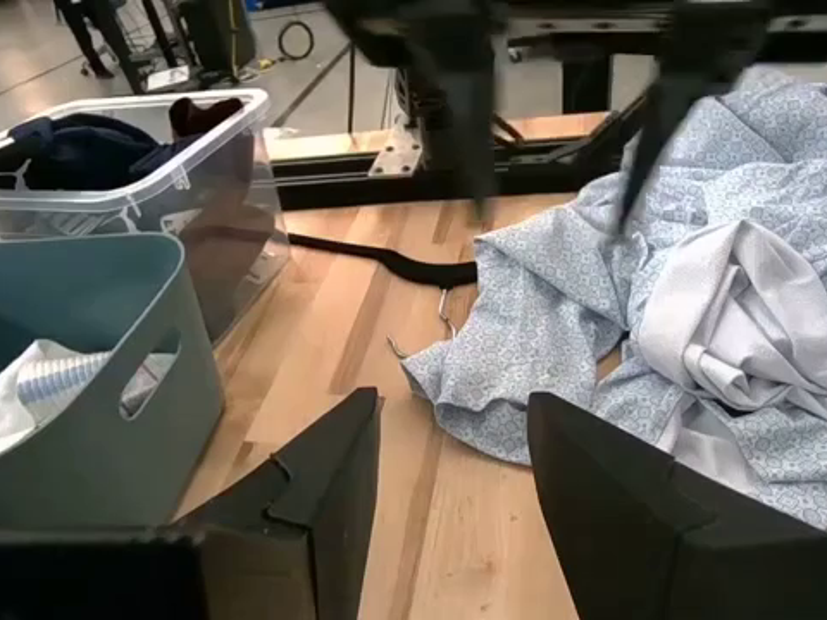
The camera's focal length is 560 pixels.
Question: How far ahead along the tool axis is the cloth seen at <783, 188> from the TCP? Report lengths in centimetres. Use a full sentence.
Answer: Looking down the gripper's axis, the fingertips are behind the cloth seen at <783, 188> by 33.6 centimetres.

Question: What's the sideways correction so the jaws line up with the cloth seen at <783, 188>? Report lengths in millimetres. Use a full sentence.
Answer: To be in line with the cloth seen at <783, 188>, the fingertips should slide 281 millimetres right.

